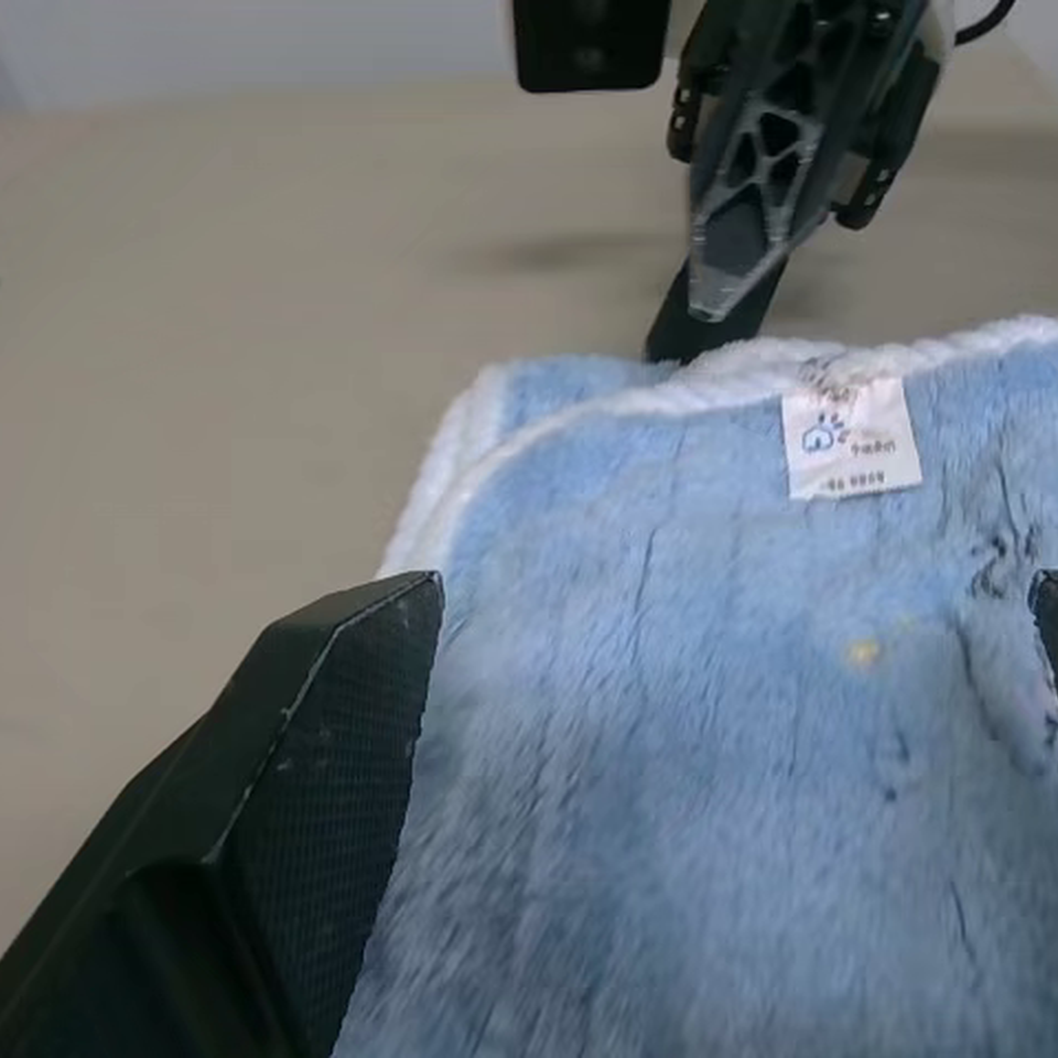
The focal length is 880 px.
what depth is the small white label @ (x=851, y=437) at
Tell me briefly.
Answer:
Approximately 0.150 metres.
Find the true width of the small white label @ (x=851, y=437). Tell me briefly.
Answer:
Around 0.022 metres across.
